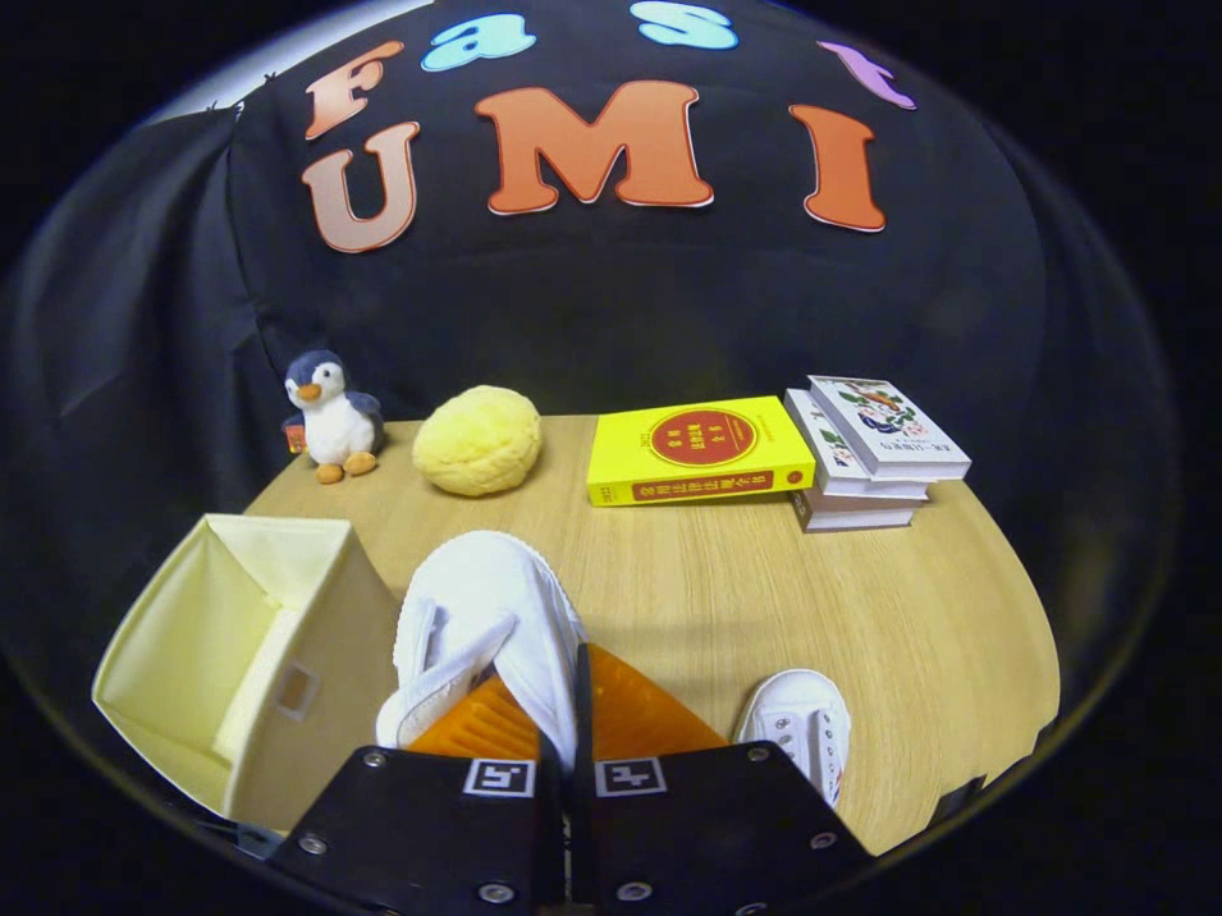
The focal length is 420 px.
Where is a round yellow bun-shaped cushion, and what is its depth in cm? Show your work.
Pixel: (475, 449)
Edges: (415, 440), (540, 440)
Size in pixels = 540 - 415 = 125 px
Real size ≈ 15.9 cm
Distance from the camera = focal length * real size / size in pixels = 420 * 15.9 / 125 = 53.4 cm
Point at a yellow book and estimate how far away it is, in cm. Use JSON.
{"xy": [701, 449], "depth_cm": 48.0}
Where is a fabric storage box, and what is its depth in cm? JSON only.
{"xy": [224, 615], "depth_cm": 27.9}
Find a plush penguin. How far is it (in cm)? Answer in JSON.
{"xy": [343, 426], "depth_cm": 58.5}
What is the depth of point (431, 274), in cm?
67.2
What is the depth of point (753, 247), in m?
0.517
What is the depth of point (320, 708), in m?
0.176
